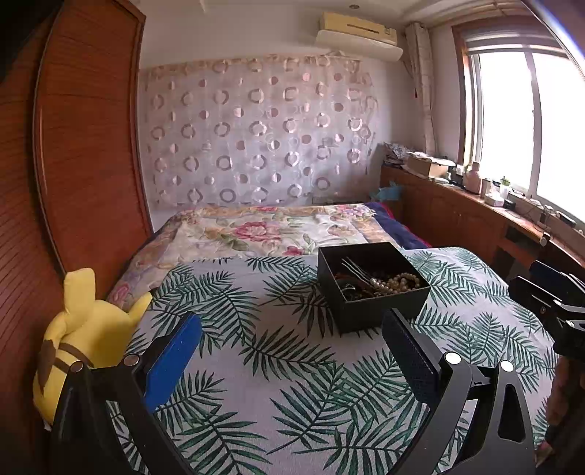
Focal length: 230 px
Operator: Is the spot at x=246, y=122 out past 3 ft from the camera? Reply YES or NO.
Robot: YES.
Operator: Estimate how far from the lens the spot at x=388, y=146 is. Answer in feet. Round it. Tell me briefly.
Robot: Its depth is about 7 ft.
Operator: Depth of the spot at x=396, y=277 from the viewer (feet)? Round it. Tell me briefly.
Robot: It's about 1 ft away.
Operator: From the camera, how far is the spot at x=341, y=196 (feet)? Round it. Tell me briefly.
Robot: Its depth is about 7 ft.
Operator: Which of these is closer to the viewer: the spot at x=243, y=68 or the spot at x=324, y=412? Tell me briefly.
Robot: The spot at x=324, y=412, it seems.
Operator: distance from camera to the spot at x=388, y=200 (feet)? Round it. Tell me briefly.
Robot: Its depth is about 6 ft.
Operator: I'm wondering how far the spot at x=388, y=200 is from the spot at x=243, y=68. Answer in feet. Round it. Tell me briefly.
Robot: Roughly 6 ft.
